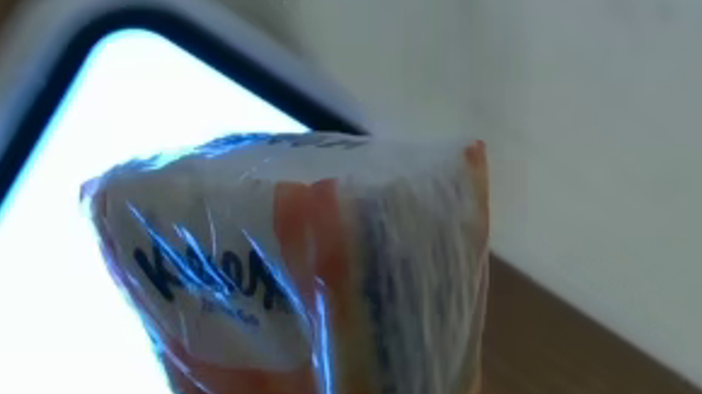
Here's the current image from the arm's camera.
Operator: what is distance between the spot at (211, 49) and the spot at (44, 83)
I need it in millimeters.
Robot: It's about 33 millimeters.
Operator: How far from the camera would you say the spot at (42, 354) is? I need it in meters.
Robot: Approximately 0.13 meters.
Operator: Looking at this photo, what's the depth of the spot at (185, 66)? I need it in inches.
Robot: The camera is 6 inches from the spot at (185, 66).
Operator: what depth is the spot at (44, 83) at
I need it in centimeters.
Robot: I'd estimate 13 centimeters.
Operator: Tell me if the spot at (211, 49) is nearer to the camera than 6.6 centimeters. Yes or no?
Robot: no
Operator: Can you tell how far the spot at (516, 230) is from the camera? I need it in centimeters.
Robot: The camera is 29 centimeters from the spot at (516, 230).
